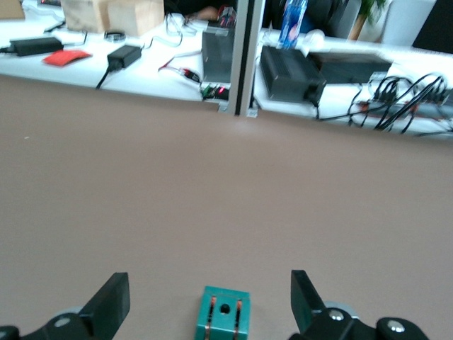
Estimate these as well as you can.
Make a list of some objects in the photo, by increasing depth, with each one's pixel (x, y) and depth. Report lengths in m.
1. teal plastic block: [224, 313], 0.218 m
2. black electronic box: [289, 76], 0.590 m
3. black cable bundle: [396, 98], 0.592 m
4. black power adapter: [22, 47], 0.656 m
5. black power adapter: [124, 56], 0.661 m
6. red packet: [61, 57], 0.666 m
7. black electronic box: [217, 47], 0.683 m
8. black electronic box: [339, 67], 0.697 m
9. black tape roll: [114, 36], 0.819 m
10. blue plastic bottle: [294, 10], 0.845 m

